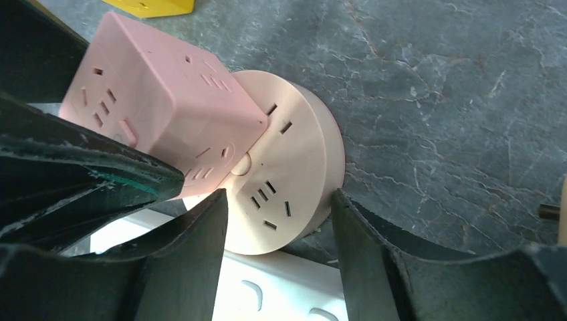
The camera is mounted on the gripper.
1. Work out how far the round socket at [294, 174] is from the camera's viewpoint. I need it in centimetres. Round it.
Approximately 14 centimetres
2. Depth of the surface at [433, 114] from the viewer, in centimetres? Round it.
Approximately 14 centimetres
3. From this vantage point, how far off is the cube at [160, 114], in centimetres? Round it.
Approximately 10 centimetres
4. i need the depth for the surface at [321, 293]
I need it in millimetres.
Approximately 133 millimetres
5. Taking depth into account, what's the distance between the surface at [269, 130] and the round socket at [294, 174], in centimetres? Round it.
Approximately 3 centimetres
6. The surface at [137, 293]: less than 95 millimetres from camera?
Yes
